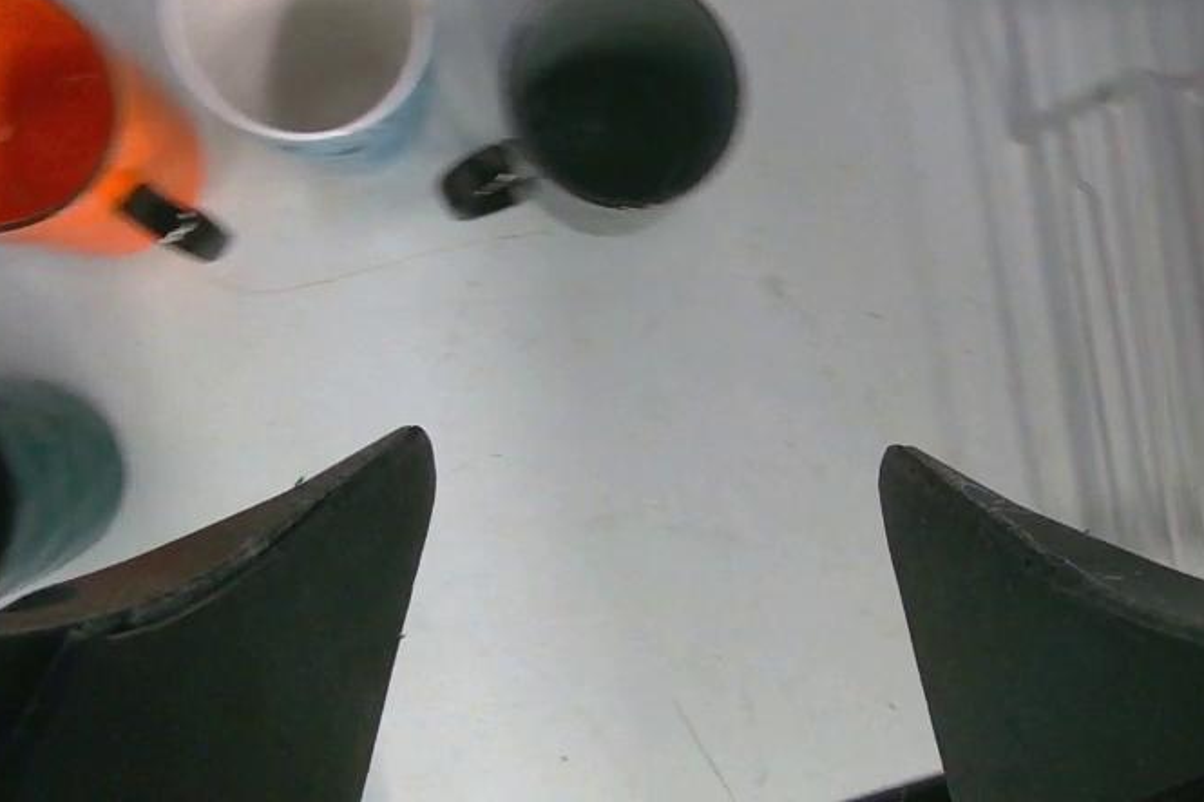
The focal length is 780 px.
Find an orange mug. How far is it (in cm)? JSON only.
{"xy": [46, 154], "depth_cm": 32.7}
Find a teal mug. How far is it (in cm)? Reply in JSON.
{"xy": [4, 448], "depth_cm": 25.4}
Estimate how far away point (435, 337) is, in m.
0.360
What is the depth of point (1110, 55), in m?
0.422
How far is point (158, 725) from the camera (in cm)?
7.0
